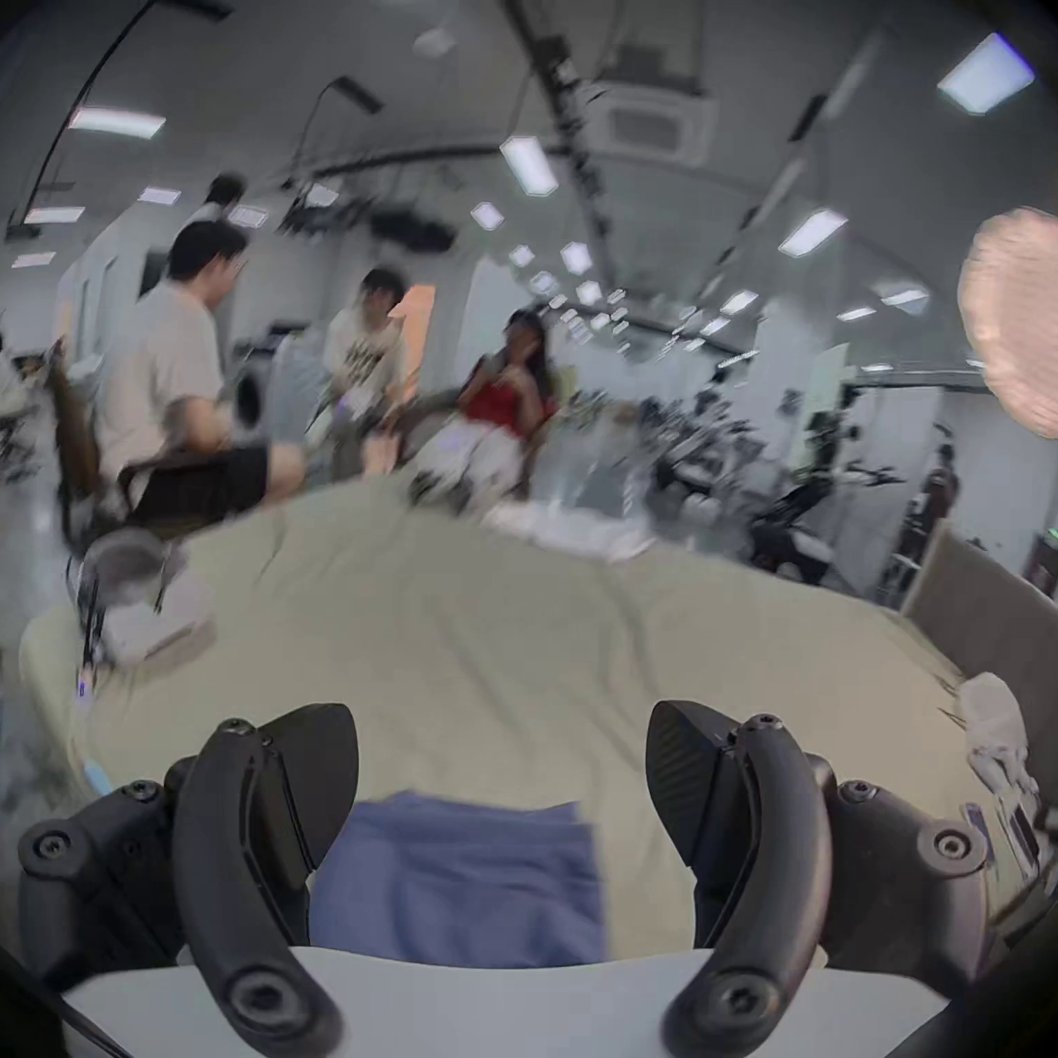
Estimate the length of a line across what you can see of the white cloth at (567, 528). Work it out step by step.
Physical size ≈ 43.2 cm
Edges: (490, 510), (647, 548)
Size in the image = √((647 - 490)² + (548 - 510)²) = 162 px
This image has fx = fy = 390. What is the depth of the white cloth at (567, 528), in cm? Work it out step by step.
Depth = focal length × physical size / size in the image = 390 × 43.2 / 162 = 104.0 cm
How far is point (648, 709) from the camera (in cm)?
46.7
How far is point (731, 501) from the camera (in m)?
3.818
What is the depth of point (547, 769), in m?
0.365
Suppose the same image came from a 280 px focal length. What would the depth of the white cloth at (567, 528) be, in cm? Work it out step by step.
Depth = focal length × physical size / size in the image = 280 × 43.2 / 162 = 74.7 cm
